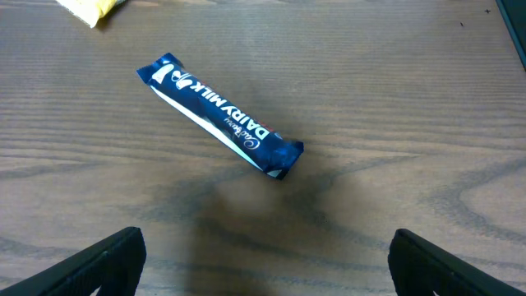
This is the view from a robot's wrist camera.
The straight-line distance between the gripper tips and the blue chocolate bar at (273, 153) is 10.0 cm.
